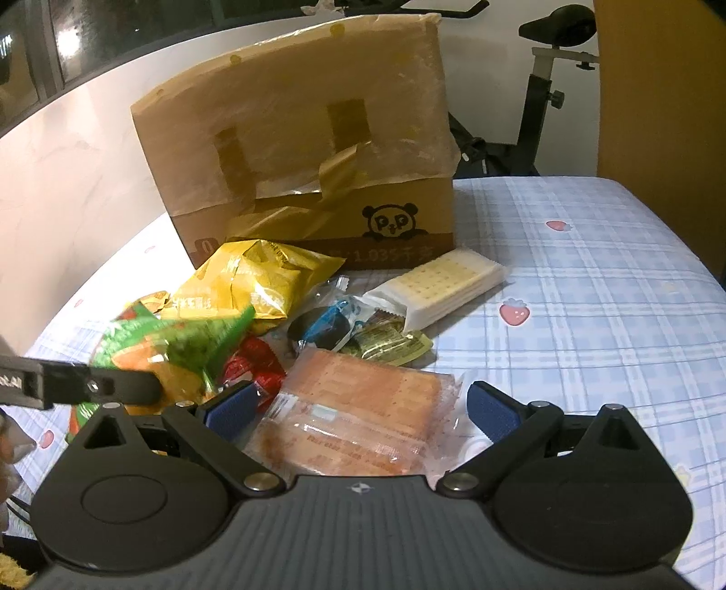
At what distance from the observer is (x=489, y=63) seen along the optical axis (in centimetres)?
97.4

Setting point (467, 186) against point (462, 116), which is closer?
point (467, 186)

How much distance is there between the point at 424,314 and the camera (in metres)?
0.232

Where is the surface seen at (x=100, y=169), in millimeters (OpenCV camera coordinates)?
(-900, -448, 843)

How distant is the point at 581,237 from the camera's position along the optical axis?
298 mm

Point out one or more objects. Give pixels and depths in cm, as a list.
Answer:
- orange cracker pack (363,408): 15.7 cm
- checked tablecloth (590,295): 23.4 cm
- white wafer pack (448,282): 25.0 cm
- open cardboard box (295,159): 25.6 cm
- exercise bike (544,91): 69.1 cm

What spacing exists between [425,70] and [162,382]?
0.248 metres

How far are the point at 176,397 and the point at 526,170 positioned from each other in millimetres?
1070

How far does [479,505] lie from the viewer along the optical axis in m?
0.048

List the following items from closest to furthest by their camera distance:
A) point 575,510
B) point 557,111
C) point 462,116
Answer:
point 575,510 → point 557,111 → point 462,116

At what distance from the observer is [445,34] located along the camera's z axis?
1009mm

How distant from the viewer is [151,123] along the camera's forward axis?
0.817 feet

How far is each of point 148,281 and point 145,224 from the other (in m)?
0.850

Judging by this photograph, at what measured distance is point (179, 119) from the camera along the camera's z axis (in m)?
0.244

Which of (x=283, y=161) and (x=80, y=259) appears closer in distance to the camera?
(x=283, y=161)

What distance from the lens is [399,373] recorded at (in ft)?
0.564

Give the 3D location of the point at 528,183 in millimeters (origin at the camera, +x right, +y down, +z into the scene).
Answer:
(247, -169, 430)

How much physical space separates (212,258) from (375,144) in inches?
6.01
